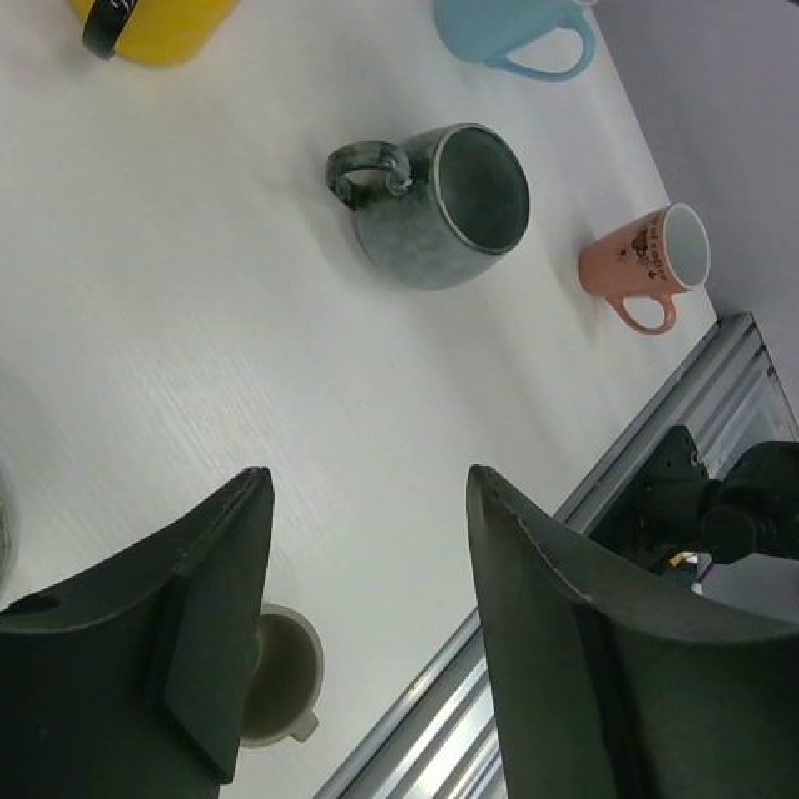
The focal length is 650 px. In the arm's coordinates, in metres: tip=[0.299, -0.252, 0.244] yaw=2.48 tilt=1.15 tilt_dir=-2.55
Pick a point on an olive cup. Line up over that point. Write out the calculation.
Olive cup: pixel (280, 674)
Going straight down, the gripper lands at: (125, 502)
Gap right in the image ≈ 0.080 m
Gap up in the image ≈ -0.090 m
Image right, in the arm's axes = (cos(yaw), sin(yaw)) = (cos(2.48), sin(2.48)) = (-0.789, 0.614)
Image up, in the arm's axes = (-sin(yaw), cos(yaw)) = (-0.614, -0.789)
Move = gap right · image right + gap up · image up = 0.080 · (-0.789, 0.614) + (-0.090) · (-0.614, -0.789) = (-0.008, 0.120) m
Target = tip + move = (0.299, -0.252) + (-0.008, 0.120) = (0.291, -0.132) m
Distance to move = √((-0.008)² + 0.120²) = 0.120 m
Lined up already (within 0.02 m)? 0.120 ≥ 0.02, so no
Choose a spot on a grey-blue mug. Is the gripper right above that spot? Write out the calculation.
Grey-blue mug: pixel (446, 202)
Going straight down, the gripper lands at: (125, 502)
Gap right in the image ≈ 0.154 m
Gap up in the image ≈ 0.175 m
Image right, in the arm's axes = (cos(yaw), sin(yaw)) = (cos(2.48), sin(2.48)) = (-0.789, 0.614)
Image up, in the arm's axes = (-sin(yaw), cos(yaw)) = (-0.614, -0.789)
Move = gap right · image right + gap up · image up = 0.154 · (-0.789, 0.614) + 0.175 · (-0.614, -0.789) = (-0.229, -0.044) m
Target = tip + move = (0.299, -0.252) + (-0.229, -0.044) = (0.070, -0.296) m
Distance to move = √((-0.229)² + (-0.044)²) = 0.233 m
Lined up (within 0.02 m)? 0.233 ≥ 0.02, so no
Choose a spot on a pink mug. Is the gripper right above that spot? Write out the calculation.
Pink mug: pixel (651, 263)
Going straight down, the gripper lands at: (125, 502)
Gap right in the image ≈ 0.367 m
Gap up in the image ≈ 0.187 m
Image right, in the arm's axes = (cos(yaw), sin(yaw)) = (cos(2.48), sin(2.48)) = (-0.789, 0.614)
Image up, in the arm's axes = (-sin(yaw), cos(yaw)) = (-0.614, -0.789)
Move = gap right · image right + gap up · image up = 0.367 · (-0.789, 0.614) + 0.187 · (-0.614, -0.789) = (-0.404, 0.078) m
Target = tip + move = (0.299, -0.252) + (-0.404, 0.078) = (-0.105, -0.174) m
Distance to move = √((-0.404)² + 0.078²) = 0.411 m
Lined up (within 0.02 m)? 0.411 ≥ 0.02, so no
